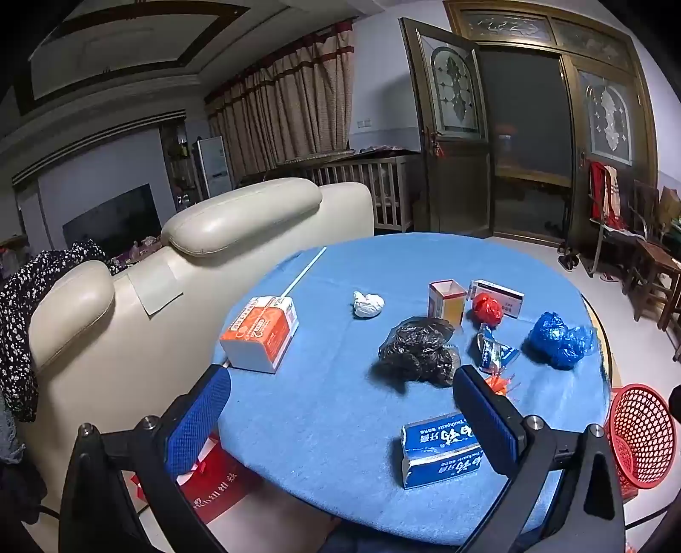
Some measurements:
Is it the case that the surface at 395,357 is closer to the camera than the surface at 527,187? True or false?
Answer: true
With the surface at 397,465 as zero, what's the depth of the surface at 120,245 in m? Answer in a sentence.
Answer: Relative to the camera, the surface at 120,245 is deeper than the surface at 397,465 by 2.44 meters.
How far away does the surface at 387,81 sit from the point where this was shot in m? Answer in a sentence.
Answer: Looking through the camera, the surface at 387,81 is about 2.10 meters away.
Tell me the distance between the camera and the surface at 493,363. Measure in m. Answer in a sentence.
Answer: The distance from the camera to the surface at 493,363 is 0.36 meters.
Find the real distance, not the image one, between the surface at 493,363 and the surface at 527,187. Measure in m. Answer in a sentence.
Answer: A string stretched from the surface at 493,363 to the surface at 527,187 would measure 2.75 meters.
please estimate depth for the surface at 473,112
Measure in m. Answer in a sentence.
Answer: In camera coordinates, the surface at 473,112 has a depth of 1.71 meters.
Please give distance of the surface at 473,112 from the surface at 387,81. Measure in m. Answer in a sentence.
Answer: The vector from the surface at 473,112 to the surface at 387,81 has a length of 1.02 meters.
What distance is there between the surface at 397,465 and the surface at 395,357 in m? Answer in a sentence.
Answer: The real-world distance between the surface at 397,465 and the surface at 395,357 is approximately 0.16 meters.
